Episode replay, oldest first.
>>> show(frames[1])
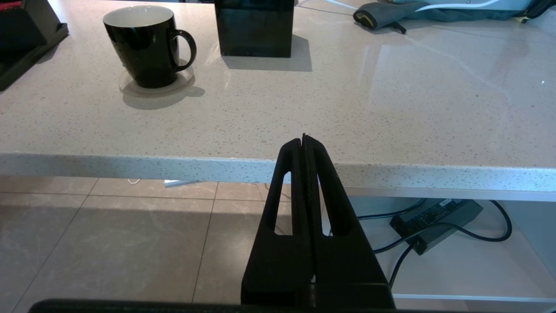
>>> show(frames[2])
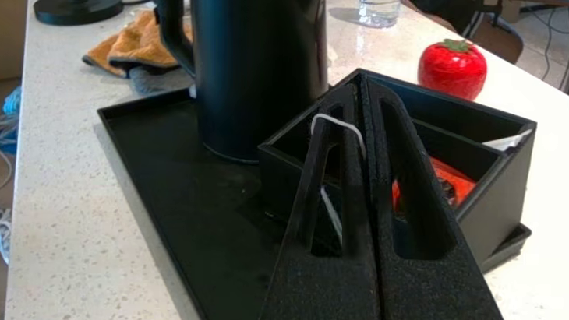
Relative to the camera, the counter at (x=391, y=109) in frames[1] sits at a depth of 38.1 centimeters.
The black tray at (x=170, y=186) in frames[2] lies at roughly 45.4 centimeters from the camera.
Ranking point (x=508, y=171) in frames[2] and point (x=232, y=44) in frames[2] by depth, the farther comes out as point (x=232, y=44) in frames[2].
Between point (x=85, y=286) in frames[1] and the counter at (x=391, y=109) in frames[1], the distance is 129.0 centimeters.
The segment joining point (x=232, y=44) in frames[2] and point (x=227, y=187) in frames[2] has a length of 12.5 centimeters.
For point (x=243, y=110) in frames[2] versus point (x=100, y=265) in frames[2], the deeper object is point (x=243, y=110) in frames[2].
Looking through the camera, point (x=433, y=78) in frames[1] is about 44.2 centimeters away.
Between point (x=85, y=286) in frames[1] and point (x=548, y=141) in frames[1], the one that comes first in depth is point (x=548, y=141) in frames[1].
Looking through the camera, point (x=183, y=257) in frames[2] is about 38.3 centimeters away.
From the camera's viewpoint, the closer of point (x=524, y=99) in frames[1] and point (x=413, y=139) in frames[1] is point (x=413, y=139) in frames[1].
